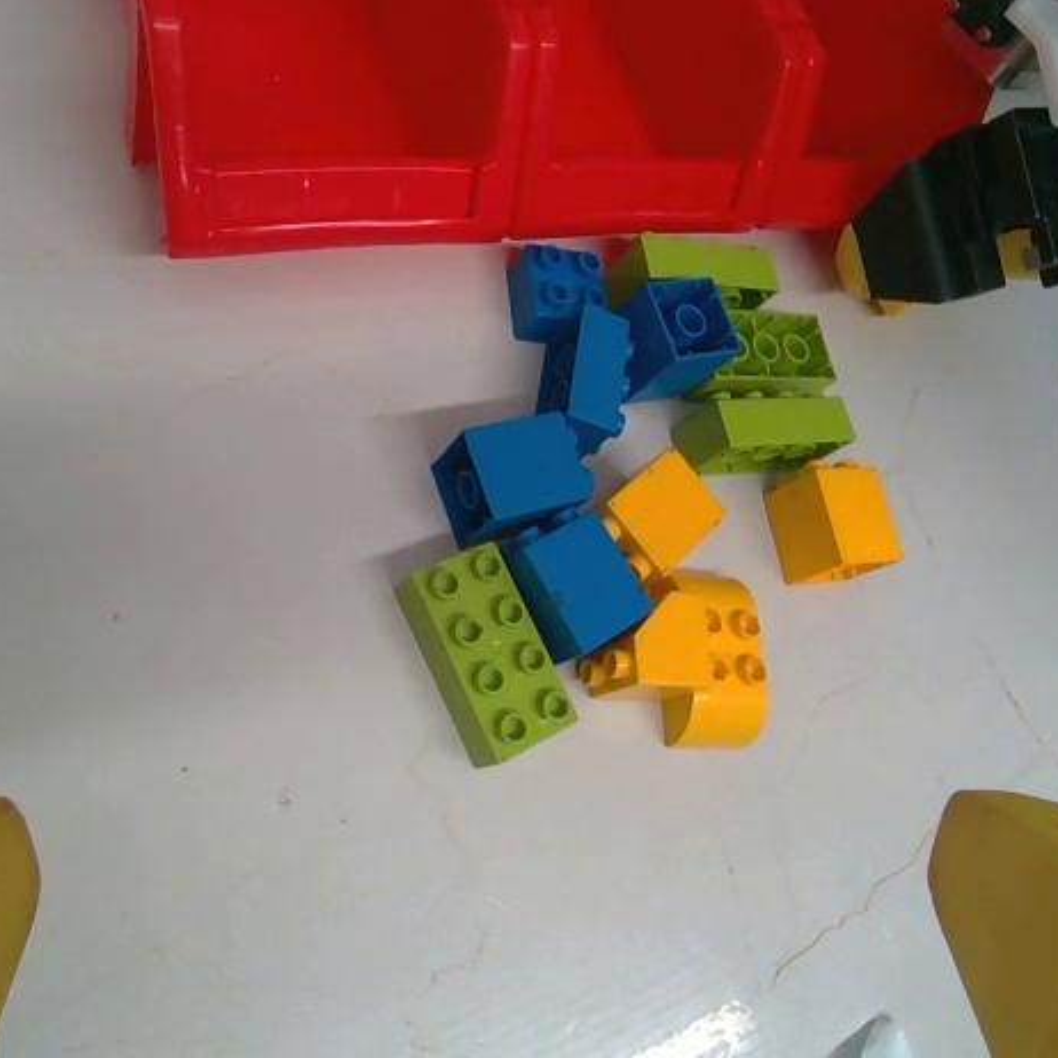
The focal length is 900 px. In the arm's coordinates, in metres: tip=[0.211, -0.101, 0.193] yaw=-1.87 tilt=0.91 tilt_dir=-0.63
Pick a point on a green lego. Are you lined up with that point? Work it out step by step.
Green lego: pixel (743, 269)
Where the gripper would land, going straight down: (231, 869)
Offset right in the image ~ 0.176 m
Offset up in the image ~ 0.222 m
Image right, in the arm's axes = (cos(yaw), sin(yaw)) = (cos(-1.87), sin(-1.87)) = (-0.295, -0.956)
Image up, in the arm's axes = (-sin(yaw), cos(yaw)) = (0.956, -0.295)
Move = offset right * image right + offset up * image up = 0.176 * (-0.295, -0.956) + 0.222 * (0.956, -0.295) = (0.160, -0.234) m
Goal = tip + move = (0.211, -0.101) + (0.160, -0.234) = (0.371, -0.335) m
Length of the move = sqrt(0.160**2 + (-0.234)**2) = 0.283 m
Lined up (within 0.02 m)? 0.283 >= 0.02, so no
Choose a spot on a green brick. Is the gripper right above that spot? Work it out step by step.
Green brick: pixel (461, 605)
Where the gripper would land, going straight down: (231, 869)
Offset right in the image ~ 0.061 m
Offset up in the image ~ 0.075 m
Image right, in the arm's axes = (cos(yaw), sin(yaw)) = (cos(-1.87), sin(-1.87)) = (-0.295, -0.956)
Image up, in the arm's axes = (-sin(yaw), cos(yaw)) = (0.956, -0.295)
Move = offset right * image right + offset up * image up = 0.061 * (-0.295, -0.956) + 0.075 * (0.956, -0.295) = (0.054, -0.080) m
Goal = tip + move = (0.211, -0.101) + (0.054, -0.080) = (0.265, -0.181) m
Length of the move = sqrt(0.054**2 + (-0.080)**2) = 0.097 m
Lined up (within 0.02 m)? 0.097 >= 0.02, so no
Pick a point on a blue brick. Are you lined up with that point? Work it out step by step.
Blue brick: pixel (507, 475)
Where the gripper would land, going straight down: (231, 869)
Offset right in the image ~ 0.072 m
Offset up in the image ~ 0.116 m
Image right, in the arm's axes = (cos(yaw), sin(yaw)) = (cos(-1.87), sin(-1.87)) = (-0.295, -0.956)
Image up, in the arm's axes = (-sin(yaw), cos(yaw)) = (0.956, -0.295)
Move = offset right * image right + offset up * image up = 0.072 * (-0.295, -0.956) + 0.116 * (0.956, -0.295) = (0.090, -0.103) m
Goal = tip + move = (0.211, -0.101) + (0.090, -0.103) = (0.301, -0.204) m
Length of the move = sqrt(0.090**2 + (-0.103)**2) = 0.137 m
Lined up (within 0.02 m)? 0.137 >= 0.02, so no
